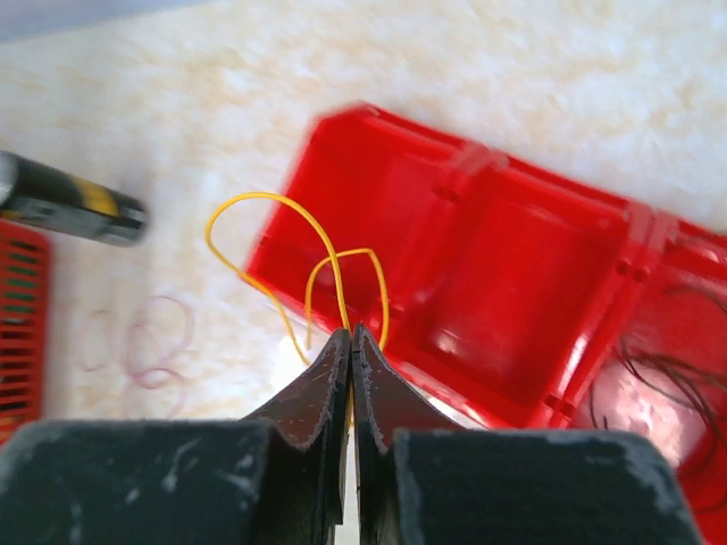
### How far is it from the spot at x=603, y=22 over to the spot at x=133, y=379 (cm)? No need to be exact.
55 cm.

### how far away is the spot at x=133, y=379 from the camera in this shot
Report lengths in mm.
472 mm.

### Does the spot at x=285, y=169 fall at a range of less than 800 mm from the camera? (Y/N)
Y.

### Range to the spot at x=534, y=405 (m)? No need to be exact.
0.28 m.

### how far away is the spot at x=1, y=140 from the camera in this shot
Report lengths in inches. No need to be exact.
24 in.

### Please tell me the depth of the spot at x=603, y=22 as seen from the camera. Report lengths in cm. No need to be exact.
36 cm.

